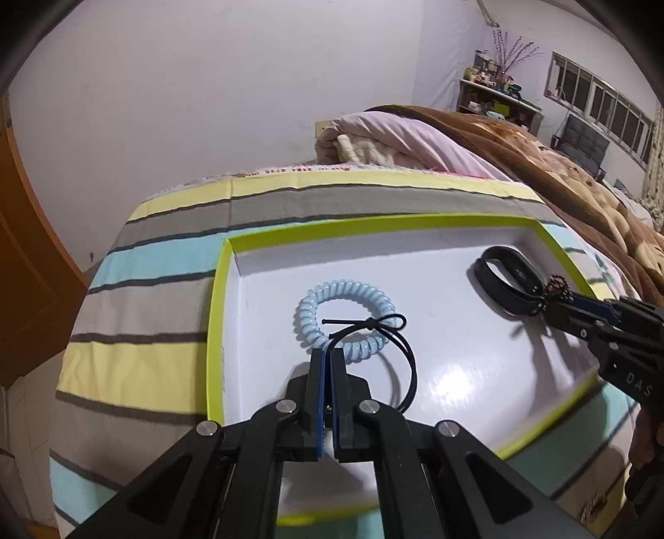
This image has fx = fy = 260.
[request] Is the spot at pixel column 480, row 287 further away from the camera than the spot at pixel column 427, row 93?
[reply] No
[request] distance from camera to the spot at pixel column 494, row 402? Give it in centimeters.
[reply] Approx. 11.5 cm
[request] Which is farther from the spot the photo was taken from, the spot at pixel column 418, row 162 or the spot at pixel column 410, row 392?
[reply] The spot at pixel column 418, row 162
